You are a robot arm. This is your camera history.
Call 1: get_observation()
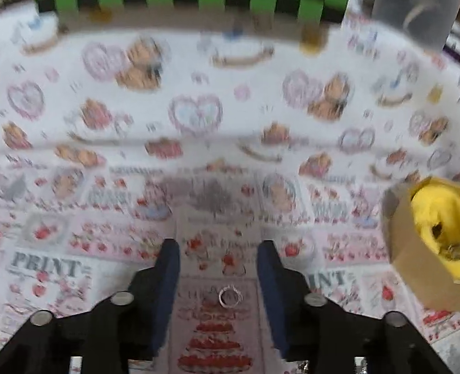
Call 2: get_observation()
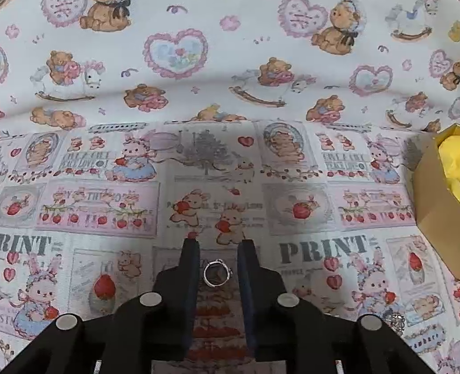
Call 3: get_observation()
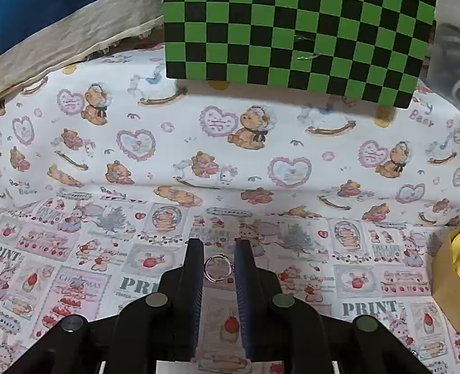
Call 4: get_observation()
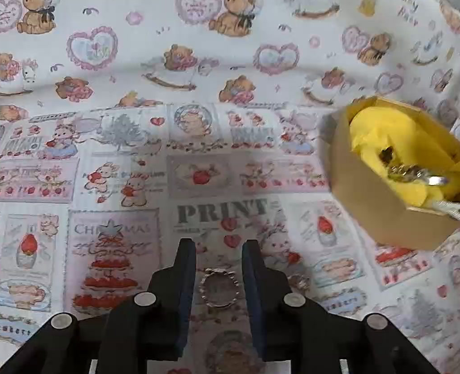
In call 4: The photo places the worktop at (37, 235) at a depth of 12.7 centimetres.
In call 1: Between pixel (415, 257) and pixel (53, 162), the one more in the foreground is pixel (415, 257).
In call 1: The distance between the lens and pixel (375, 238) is 20.6 centimetres.
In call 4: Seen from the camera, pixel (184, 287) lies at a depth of 8.8 centimetres.
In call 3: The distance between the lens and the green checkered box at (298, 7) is 13.0 centimetres.
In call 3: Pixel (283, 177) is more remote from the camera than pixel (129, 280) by 3.4 centimetres.
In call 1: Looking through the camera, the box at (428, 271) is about 15.5 centimetres away.
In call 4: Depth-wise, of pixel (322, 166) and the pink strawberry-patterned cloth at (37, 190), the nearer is the pink strawberry-patterned cloth at (37, 190).
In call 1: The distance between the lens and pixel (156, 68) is 15.8 centimetres.
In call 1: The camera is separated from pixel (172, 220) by 18.7 centimetres.
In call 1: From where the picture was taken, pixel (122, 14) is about 13.1 centimetres away.
